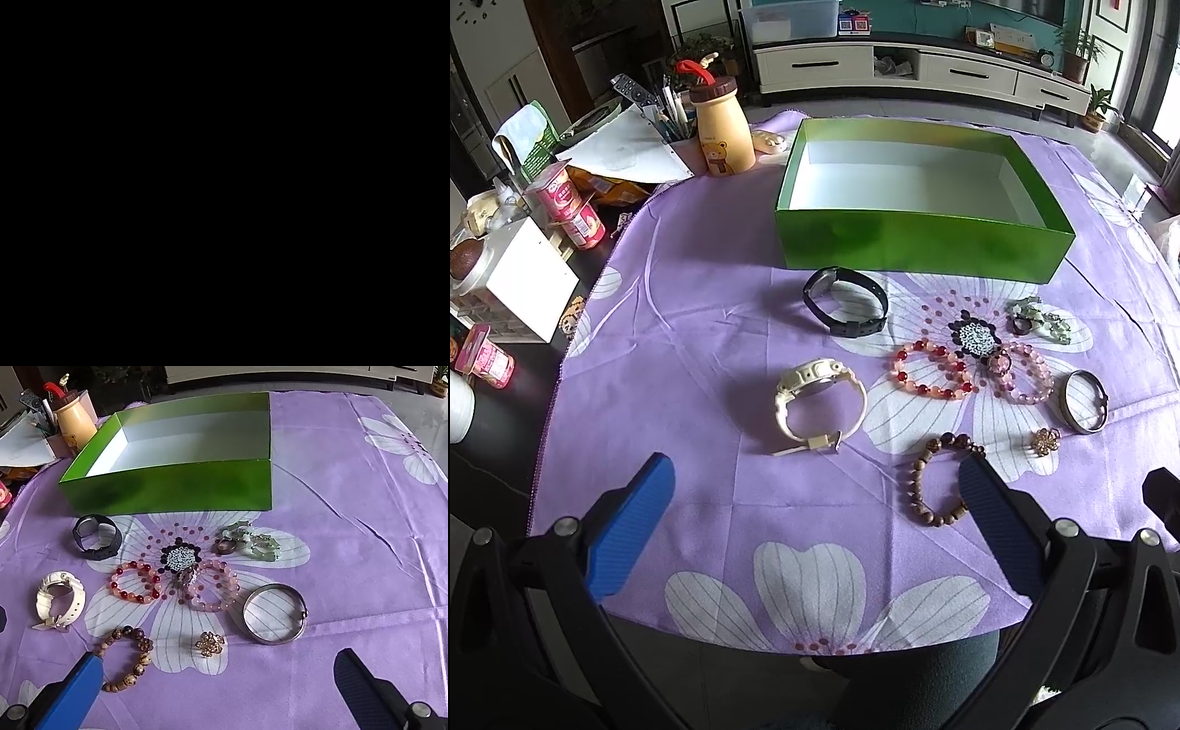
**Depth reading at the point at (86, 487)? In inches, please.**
12.5 in

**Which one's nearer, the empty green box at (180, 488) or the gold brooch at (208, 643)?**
the gold brooch

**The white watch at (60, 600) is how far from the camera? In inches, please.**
11.3 in

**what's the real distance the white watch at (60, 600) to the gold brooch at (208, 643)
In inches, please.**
7.8 in

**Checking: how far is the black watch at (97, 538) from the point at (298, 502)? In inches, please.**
10.4 in

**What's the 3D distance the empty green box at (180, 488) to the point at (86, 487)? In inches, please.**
4.9 in

